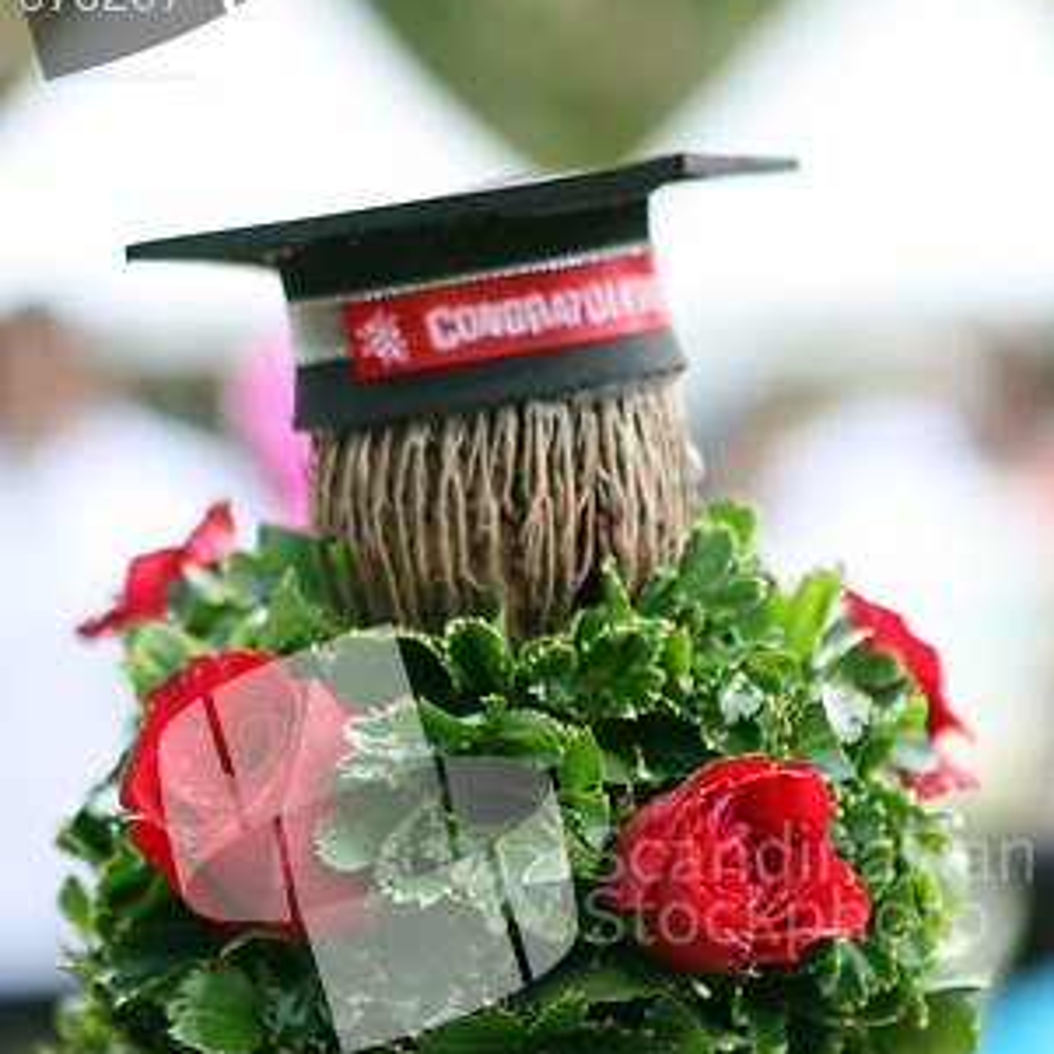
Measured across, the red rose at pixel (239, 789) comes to 5.5 centimeters.
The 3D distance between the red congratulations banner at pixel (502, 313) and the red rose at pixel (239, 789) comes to 11.0 centimeters.
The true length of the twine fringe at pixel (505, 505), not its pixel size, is 7.7 centimeters.
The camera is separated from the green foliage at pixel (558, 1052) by 48.6 centimeters.
